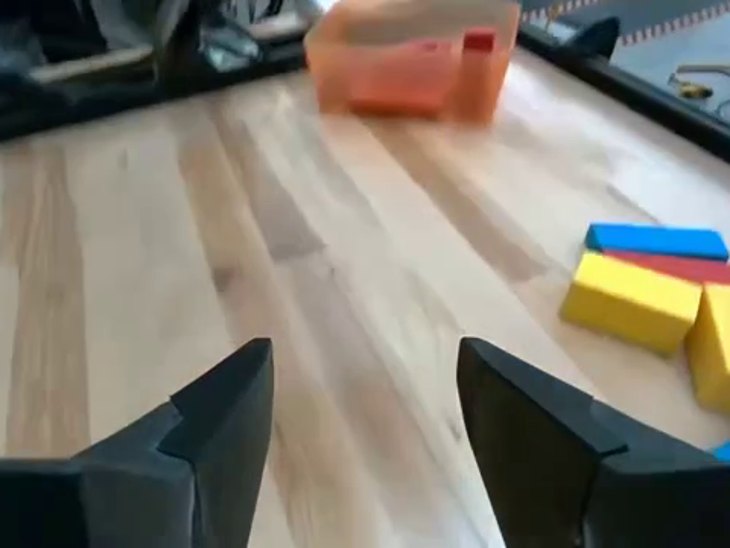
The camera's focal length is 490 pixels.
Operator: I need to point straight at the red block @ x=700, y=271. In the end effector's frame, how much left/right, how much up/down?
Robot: 8.6 inches to the right, then 1.7 inches down
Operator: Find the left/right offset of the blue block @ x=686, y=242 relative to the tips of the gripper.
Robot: 8.7 inches to the right
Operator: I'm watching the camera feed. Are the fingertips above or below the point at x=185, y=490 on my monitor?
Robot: above
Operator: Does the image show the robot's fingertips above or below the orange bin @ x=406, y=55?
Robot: below
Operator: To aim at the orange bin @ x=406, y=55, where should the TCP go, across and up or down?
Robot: 2.6 inches to the right, then 3.4 inches up
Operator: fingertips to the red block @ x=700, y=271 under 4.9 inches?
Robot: nope
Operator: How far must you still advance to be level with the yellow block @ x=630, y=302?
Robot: 5.8 inches
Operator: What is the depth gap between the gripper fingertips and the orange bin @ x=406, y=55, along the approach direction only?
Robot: 15.0 inches
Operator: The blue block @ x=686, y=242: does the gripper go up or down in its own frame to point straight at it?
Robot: down
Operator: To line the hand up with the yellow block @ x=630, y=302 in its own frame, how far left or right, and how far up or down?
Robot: 6.2 inches to the right, then 1.9 inches down
